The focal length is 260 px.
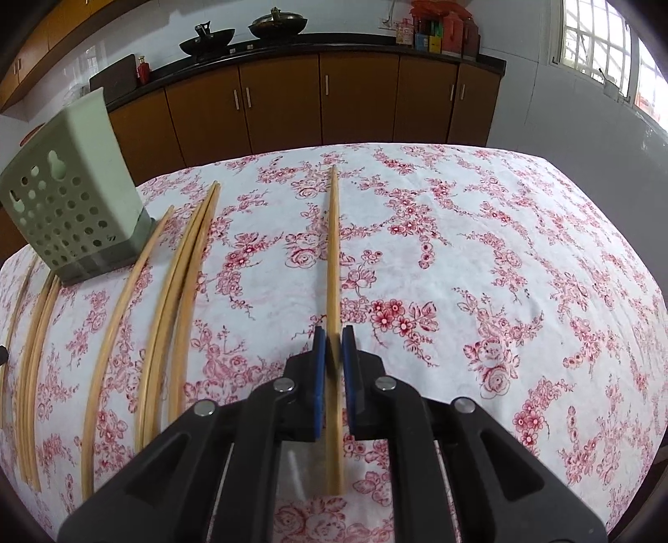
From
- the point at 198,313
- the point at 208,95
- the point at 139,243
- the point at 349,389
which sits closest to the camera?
the point at 349,389

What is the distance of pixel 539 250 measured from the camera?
173mm

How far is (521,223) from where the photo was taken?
197mm

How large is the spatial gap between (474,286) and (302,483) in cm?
14.9

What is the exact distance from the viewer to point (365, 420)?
0.224ft

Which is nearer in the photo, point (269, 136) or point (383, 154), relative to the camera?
point (383, 154)

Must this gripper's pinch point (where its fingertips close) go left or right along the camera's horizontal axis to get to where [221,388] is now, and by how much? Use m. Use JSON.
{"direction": "left", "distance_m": 0.057}

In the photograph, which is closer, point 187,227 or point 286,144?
point 187,227

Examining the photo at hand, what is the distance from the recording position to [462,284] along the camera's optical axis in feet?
0.50

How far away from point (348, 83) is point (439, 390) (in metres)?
1.32

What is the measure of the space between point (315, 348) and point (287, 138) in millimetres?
1308

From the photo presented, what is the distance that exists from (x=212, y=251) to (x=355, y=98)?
4.136 ft

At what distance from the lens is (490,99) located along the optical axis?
1.12 metres

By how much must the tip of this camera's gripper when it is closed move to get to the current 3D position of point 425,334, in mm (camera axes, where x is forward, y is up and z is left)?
(0, 3, -49)

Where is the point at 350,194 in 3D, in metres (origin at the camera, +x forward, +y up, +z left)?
(0.215, 0.068, -0.015)

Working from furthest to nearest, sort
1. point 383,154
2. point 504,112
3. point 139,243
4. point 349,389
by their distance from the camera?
point 504,112 > point 383,154 > point 139,243 > point 349,389

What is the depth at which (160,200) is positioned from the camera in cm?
22.3

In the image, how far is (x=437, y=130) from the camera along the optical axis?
1.28m

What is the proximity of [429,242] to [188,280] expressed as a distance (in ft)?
0.56

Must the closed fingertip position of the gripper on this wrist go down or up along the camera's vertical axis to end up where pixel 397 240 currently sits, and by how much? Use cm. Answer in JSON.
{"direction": "up", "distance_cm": 5.9}

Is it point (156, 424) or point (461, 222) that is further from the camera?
point (461, 222)

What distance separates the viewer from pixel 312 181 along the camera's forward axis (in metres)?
0.23

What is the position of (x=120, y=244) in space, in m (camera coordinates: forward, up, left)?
(0.152, 0.022, 0.169)

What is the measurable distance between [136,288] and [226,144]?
1224mm

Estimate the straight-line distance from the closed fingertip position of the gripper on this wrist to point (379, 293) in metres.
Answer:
0.04

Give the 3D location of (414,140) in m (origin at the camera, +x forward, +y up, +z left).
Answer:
(1.312, 0.775, -0.478)

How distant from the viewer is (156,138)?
3.066ft
